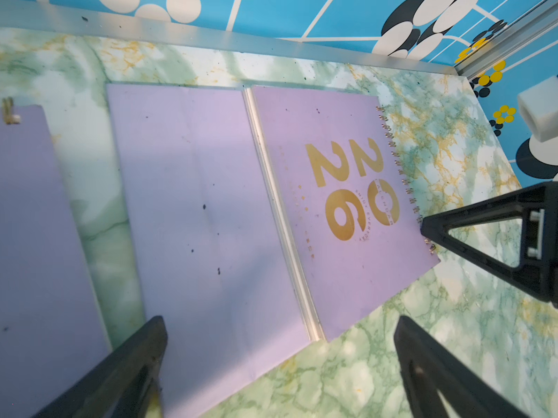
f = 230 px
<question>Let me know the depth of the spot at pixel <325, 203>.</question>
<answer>The spot at pixel <325, 203> sits about 166 mm away.</answer>
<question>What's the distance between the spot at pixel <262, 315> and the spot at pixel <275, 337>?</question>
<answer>Around 13 mm.</answer>
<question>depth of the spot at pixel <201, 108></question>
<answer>About 140 mm from the camera.</answer>
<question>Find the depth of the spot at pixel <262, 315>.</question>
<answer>Its depth is about 129 mm.</answer>
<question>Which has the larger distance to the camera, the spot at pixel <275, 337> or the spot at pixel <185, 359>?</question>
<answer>I think the spot at pixel <275, 337>.</answer>
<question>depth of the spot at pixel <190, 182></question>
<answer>126 mm, roughly.</answer>
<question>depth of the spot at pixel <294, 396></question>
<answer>Looks like 127 mm.</answer>
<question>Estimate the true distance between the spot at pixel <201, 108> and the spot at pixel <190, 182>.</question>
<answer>About 46 mm, straight-line.</answer>
